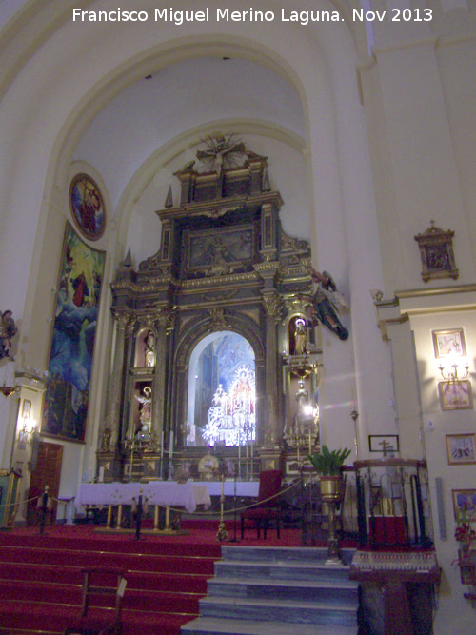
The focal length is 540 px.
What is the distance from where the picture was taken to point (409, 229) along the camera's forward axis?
670cm

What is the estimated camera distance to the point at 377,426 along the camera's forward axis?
273 inches

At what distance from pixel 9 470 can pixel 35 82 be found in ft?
28.0

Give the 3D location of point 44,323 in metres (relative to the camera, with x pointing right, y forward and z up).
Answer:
(-4.03, 11.17, -0.12)

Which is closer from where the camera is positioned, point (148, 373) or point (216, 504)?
point (216, 504)

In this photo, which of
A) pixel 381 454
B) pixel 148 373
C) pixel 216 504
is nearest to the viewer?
pixel 381 454

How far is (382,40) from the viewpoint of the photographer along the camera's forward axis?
7941 mm

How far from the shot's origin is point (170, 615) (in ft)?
16.9

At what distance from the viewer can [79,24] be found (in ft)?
39.8

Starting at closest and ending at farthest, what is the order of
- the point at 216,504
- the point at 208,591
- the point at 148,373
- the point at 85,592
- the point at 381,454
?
the point at 85,592
the point at 208,591
the point at 381,454
the point at 216,504
the point at 148,373

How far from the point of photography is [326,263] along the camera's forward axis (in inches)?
341

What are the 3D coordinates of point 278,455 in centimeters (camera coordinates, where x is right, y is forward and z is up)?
(84, 1123, -288)

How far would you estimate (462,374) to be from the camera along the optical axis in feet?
19.2

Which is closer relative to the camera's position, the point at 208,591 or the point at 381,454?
the point at 208,591

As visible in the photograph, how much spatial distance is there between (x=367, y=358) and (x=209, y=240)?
7787 mm

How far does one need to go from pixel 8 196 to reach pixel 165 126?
4.98m

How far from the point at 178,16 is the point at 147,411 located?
9163 mm

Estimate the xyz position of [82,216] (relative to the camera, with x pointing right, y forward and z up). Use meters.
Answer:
(-3.82, 13.20, 2.48)

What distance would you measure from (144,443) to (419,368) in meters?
8.15

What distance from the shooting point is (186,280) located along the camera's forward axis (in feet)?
45.2

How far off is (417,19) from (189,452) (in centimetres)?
944

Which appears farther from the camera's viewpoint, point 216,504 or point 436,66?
point 216,504

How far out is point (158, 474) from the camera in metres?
11.9
